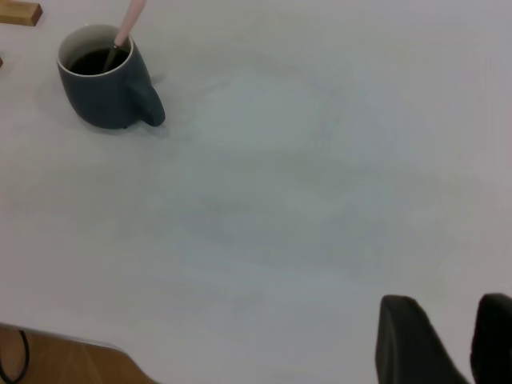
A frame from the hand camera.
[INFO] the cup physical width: 9 cm
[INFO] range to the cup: 52 cm
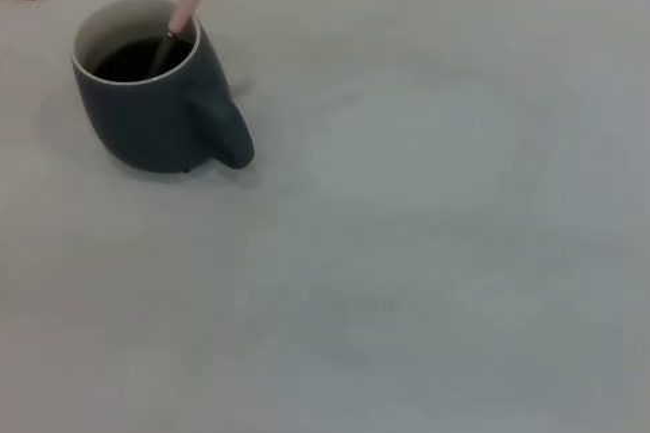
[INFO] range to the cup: 52 cm
